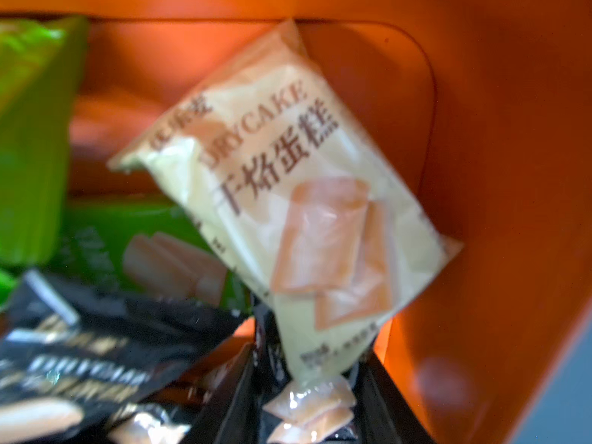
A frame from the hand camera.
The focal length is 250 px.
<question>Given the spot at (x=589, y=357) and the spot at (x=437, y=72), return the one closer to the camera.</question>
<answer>the spot at (x=437, y=72)</answer>
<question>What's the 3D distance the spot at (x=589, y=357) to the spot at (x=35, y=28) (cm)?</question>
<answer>roughly 26.9 centimeters</answer>
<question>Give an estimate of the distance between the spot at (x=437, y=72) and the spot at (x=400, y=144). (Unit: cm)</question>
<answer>roughly 2.2 centimeters</answer>
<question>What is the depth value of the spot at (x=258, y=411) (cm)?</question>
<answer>roughly 7.6 centimeters</answer>
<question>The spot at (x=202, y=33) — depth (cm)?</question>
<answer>roughly 7.1 centimeters</answer>
